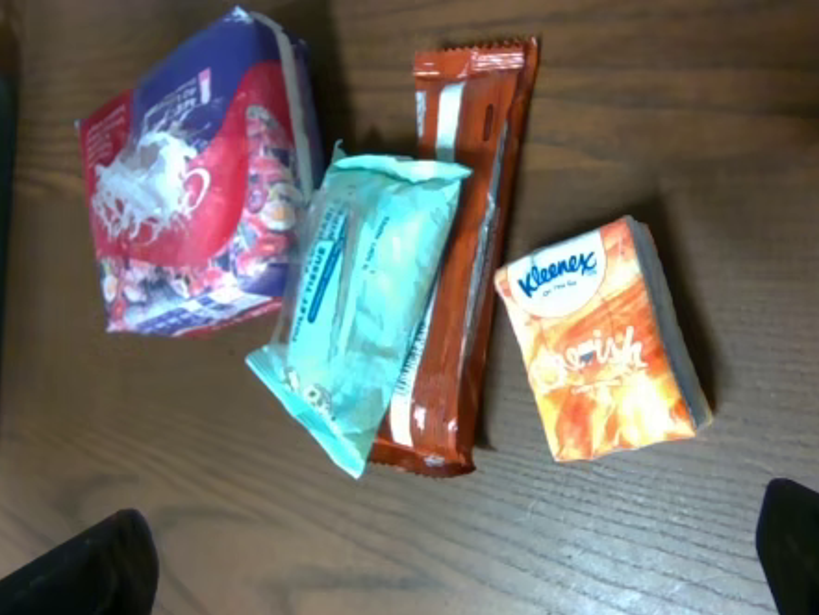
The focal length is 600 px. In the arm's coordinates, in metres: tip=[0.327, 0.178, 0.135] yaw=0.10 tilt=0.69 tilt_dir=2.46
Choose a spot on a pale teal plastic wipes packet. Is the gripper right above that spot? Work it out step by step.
Pale teal plastic wipes packet: pixel (377, 225)
Spot straight below the gripper: (626, 449)
Gap right in the picture ≈ -0.084 m
Gap up in the picture ≈ 0.080 m
Picture right, in the arm's axes = (cos(yaw), sin(yaw)) = (cos(0.10), sin(0.10)) = (0.995, 0.100)
Picture up, in the arm's axes = (-sin(yaw), cos(yaw)) = (-0.100, 0.995)
Move = gap right × picture right + gap up × picture up = -0.084 × (0.995, 0.100) + 0.080 × (-0.100, 0.995) = (-0.092, 0.071) m
Target = tip + move = (0.327, 0.178) + (-0.092, 0.071) = (0.235, 0.249) m
Length of the move = √((-0.092)² + 0.071²) = 0.116 m
Lined up (within 0.02 m)? 0.116 ≥ 0.02, so no
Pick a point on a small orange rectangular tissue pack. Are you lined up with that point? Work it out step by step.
Small orange rectangular tissue pack: pixel (612, 373)
Spot straight below the gripper: (626, 449)
Gap right in the picture ≈ -0.003 m
Gap up in the picture ≈ 0.025 m
Picture right, in the arm's axes = (cos(yaw), sin(yaw)) = (cos(0.10), sin(0.10)) = (0.995, 0.100)
Picture up, in the arm's axes = (-sin(yaw), cos(yaw)) = (-0.100, 0.995)
Move = gap right × picture right + gap up × picture up = -0.003 × (0.995, 0.100) + 0.025 × (-0.100, 0.995) = (-0.005, 0.025) m
Target = tip + move = (0.327, 0.178) + (-0.005, 0.025) = (0.322, 0.203) m
Length of the move = √((-0.005)² + 0.025²) = 0.025 m
Lined up (within 0.02 m)? 0.025 ≥ 0.02, so no
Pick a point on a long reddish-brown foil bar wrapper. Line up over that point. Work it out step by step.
Long reddish-brown foil bar wrapper: pixel (475, 82)
Spot straight below the gripper: (626, 449)
Gap right in the picture ≈ -0.058 m
Gap up in the picture ≈ 0.139 m
Picture right, in the arm's axes = (cos(yaw), sin(yaw)) = (cos(0.10), sin(0.10)) = (0.995, 0.100)
Picture up, in the arm's axes = (-sin(yaw), cos(yaw)) = (-0.100, 0.995)
Move = gap right × picture right + gap up × picture up = -0.058 × (0.995, 0.100) + 0.139 × (-0.100, 0.995) = (-0.072, 0.133) m
Target = tip + move = (0.327, 0.178) + (-0.072, 0.133) = (0.255, 0.311) m
Length of the move = √((-0.072)² + 0.133²) = 0.151 m
Already lined up (within 0.02 m)? 0.151 ≥ 0.02, so no
